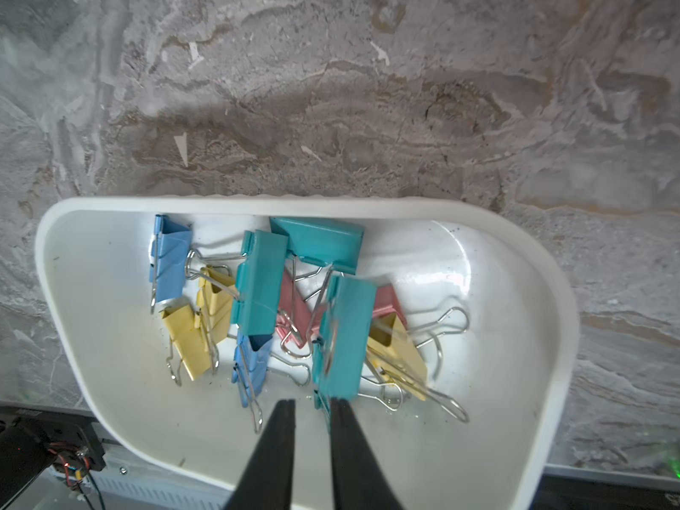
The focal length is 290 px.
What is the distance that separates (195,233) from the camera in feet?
0.61

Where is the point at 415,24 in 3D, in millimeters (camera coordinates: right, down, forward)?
(33, -97, 131)

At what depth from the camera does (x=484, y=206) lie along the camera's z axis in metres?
0.15

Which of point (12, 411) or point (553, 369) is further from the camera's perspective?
point (12, 411)

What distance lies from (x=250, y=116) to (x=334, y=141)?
5.0 cm

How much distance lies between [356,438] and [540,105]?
14.7 cm

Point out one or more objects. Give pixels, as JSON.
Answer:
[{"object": "storage box", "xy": [277, 202]}]

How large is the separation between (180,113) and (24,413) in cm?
41.2

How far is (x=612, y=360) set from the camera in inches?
6.52

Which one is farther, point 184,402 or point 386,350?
point 184,402

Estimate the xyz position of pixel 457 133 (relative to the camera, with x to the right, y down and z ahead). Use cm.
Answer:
(5.5, -5.5, 14.2)

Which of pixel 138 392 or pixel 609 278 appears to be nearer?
pixel 609 278

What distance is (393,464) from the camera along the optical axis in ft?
0.59

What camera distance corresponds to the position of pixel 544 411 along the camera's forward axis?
0.356 ft

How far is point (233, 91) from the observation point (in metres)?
0.15

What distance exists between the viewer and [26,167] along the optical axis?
0.650 feet

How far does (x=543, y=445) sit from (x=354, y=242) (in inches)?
4.16

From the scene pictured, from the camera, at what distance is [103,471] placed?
1.052 ft
